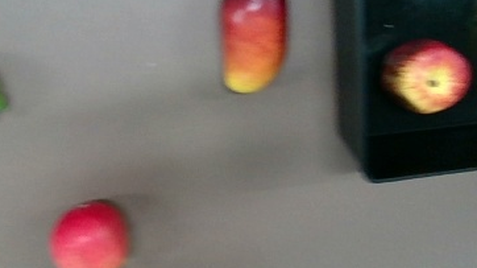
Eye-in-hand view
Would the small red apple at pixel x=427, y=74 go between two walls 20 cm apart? Yes
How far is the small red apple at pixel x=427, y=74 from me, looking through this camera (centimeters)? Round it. 46 cm
